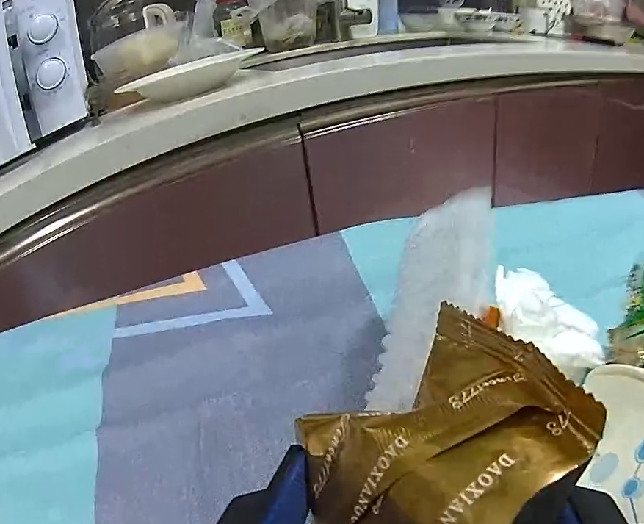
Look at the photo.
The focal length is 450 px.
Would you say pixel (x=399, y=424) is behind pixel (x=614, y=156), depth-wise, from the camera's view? No
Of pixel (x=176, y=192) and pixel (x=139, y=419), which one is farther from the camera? pixel (x=176, y=192)
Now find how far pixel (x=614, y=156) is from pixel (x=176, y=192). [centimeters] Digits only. 95
